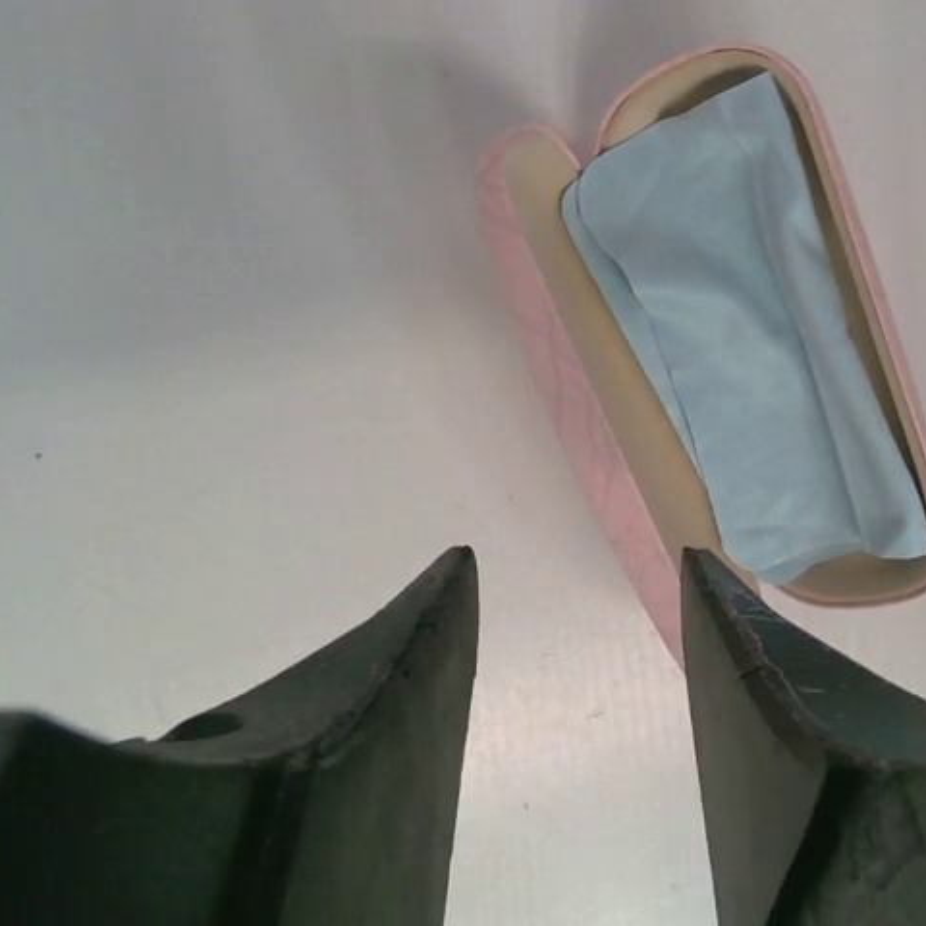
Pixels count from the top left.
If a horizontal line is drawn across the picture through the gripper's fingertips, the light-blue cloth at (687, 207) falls above it.
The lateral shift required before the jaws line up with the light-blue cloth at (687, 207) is 2.9 cm right.
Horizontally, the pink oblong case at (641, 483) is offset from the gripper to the right.
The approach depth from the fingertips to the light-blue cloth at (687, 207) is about 11.2 cm.
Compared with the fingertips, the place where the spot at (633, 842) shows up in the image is lower.
